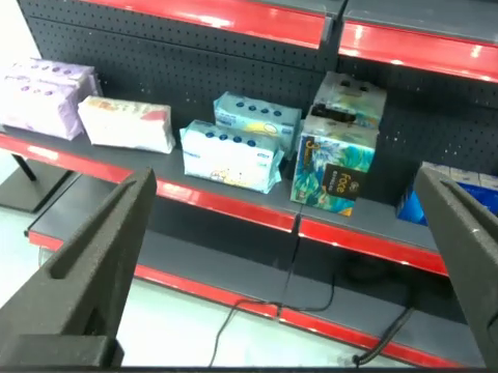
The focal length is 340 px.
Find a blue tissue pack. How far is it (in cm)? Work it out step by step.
Pixel: (233, 155)
Endpoints: (181, 144), (277, 167)
Apparent span = √((277 - 181)² + (167 - 144)²) = 99 px
Real span ≈ 20.7 cm
Distance = focal length · real span / apparent span = 340 · 20.7 / 99 = 71.1 cm
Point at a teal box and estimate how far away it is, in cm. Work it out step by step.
Pixel: (337, 144)
Endpoints: (298, 152), (365, 173)
Apparent span = √((365 - 298)² + (173 - 152)²) = 70 px
Real span ≈ 12.9 cm
Distance = focal length · real span / apparent span = 340 · 12.9 / 70 = 62.7 cm
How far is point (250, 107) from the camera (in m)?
0.792
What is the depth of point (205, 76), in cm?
85.1
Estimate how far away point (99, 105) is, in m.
0.761
